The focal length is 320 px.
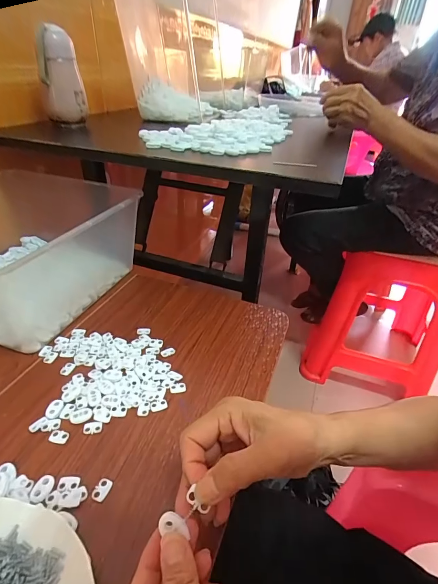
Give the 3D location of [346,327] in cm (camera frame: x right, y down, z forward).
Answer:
(39.1, 10.7, 98.5)

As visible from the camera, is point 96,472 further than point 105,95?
No

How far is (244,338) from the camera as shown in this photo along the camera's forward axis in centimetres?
47.4

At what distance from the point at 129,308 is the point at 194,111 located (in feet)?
1.94

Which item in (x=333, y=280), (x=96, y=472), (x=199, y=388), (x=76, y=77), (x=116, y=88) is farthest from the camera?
(x=333, y=280)

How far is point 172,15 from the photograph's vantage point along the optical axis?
3.205 feet

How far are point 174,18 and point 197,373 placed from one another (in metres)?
1.12

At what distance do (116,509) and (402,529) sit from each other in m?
0.32

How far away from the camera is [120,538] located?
0.27 m

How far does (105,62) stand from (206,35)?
912 millimetres

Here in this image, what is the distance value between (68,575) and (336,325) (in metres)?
0.91

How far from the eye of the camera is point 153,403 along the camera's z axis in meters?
0.37

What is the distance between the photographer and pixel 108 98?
84.8cm

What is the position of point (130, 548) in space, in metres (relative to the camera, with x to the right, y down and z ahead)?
(-0.074, 0.213, 0.268)

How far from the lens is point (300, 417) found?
10.22 inches

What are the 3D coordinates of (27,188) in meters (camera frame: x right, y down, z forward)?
(-0.361, -0.196, 0.609)

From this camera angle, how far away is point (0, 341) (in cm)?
42.5

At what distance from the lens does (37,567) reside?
236 millimetres

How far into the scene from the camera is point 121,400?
14.57 inches

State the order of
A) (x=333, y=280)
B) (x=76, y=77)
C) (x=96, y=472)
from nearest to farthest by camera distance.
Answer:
(x=96, y=472) < (x=76, y=77) < (x=333, y=280)

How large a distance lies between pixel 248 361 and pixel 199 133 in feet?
1.25

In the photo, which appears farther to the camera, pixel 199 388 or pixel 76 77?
pixel 76 77

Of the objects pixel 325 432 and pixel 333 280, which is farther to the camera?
pixel 333 280
